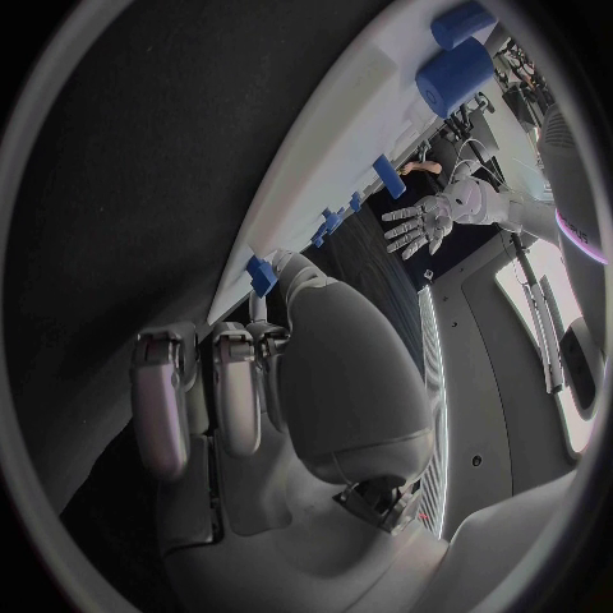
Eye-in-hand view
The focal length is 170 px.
Where in the image do you see a peg, and how far from the camera (in m)? Write "N/A" for anything that's not in the picture.
(261,272), 0.13m
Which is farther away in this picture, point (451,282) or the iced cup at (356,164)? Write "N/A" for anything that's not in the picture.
N/A
